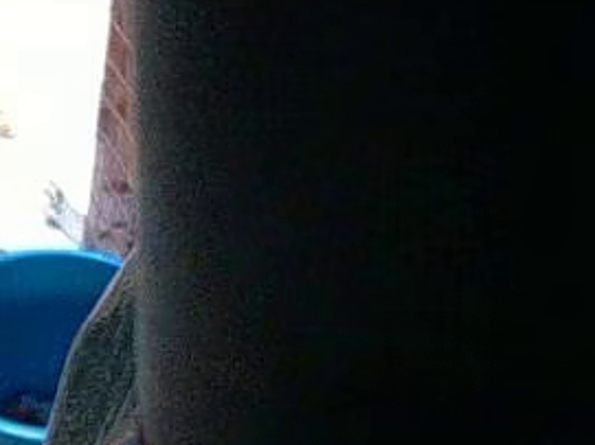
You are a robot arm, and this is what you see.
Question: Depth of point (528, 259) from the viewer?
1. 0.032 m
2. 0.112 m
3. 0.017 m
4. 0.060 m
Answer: 4

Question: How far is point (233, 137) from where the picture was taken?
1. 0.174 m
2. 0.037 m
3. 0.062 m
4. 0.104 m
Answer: 3

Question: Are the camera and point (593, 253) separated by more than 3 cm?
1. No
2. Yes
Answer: 2

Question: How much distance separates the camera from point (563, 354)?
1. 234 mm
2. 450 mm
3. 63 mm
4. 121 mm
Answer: 3

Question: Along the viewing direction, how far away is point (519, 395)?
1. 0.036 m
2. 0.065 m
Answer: 2

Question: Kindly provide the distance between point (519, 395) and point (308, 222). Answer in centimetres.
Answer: 1.9 cm.

